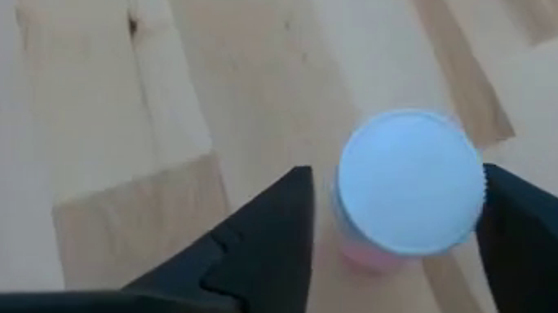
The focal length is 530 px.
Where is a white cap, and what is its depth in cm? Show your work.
Location: (410, 173)
Opposite edges: (336, 183), (485, 183)
Apparent size = 485 - 336 = 149 px
True size ≈ 2.6 cm
Distance from the camera = focal length · true size / apparent size = 530 · 2.6 / 149 = 9.2 cm
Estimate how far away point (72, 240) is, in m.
0.14
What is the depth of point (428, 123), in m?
0.10
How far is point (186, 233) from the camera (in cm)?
14.6
